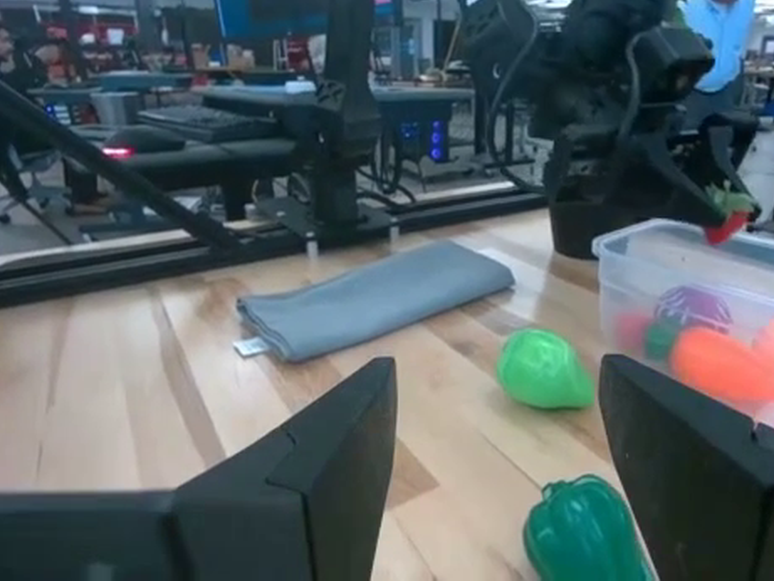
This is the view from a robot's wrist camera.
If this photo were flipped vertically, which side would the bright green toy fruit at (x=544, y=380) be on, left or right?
Right.
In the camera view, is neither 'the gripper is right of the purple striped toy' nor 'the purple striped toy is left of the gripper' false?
No.
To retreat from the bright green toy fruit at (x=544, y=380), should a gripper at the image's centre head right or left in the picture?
Left.
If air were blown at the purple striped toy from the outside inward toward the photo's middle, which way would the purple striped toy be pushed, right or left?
Left.
